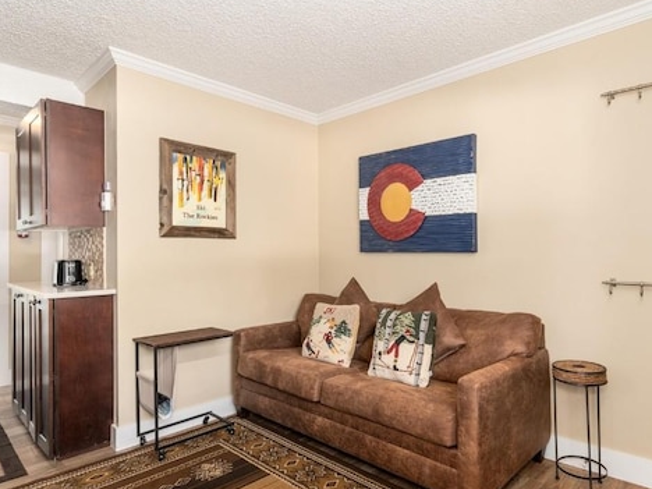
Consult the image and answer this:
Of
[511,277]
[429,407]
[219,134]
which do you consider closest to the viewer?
[429,407]

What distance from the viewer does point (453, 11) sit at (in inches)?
90.6

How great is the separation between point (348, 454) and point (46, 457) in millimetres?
1890

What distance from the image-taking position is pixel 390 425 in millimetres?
2168

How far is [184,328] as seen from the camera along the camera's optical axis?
3.22 metres

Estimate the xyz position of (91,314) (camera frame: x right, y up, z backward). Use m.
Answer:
(-1.51, -0.46, -2.89)

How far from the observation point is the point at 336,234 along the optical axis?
3.96 meters

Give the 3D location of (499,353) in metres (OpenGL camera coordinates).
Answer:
(1.02, -0.64, -2.35)

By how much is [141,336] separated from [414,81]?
8.99 feet

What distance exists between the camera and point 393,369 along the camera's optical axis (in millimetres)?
2494

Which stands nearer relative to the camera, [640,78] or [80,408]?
[640,78]

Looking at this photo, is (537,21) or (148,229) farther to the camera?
(148,229)

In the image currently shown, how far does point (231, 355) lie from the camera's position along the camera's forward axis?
136 inches

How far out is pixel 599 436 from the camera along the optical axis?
7.15 feet

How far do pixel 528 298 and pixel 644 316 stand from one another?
2.07 feet

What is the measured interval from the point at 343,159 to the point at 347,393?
7.35ft

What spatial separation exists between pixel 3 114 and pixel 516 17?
4016 mm

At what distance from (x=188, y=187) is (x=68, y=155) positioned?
755mm

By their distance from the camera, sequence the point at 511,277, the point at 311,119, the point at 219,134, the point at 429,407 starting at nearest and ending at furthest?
the point at 429,407 → the point at 511,277 → the point at 219,134 → the point at 311,119

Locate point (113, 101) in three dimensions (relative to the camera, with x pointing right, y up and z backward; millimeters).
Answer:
(-1414, 964, -3016)

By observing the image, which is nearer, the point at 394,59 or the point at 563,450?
the point at 563,450

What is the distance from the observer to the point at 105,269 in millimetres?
3102

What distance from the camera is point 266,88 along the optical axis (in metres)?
3.52
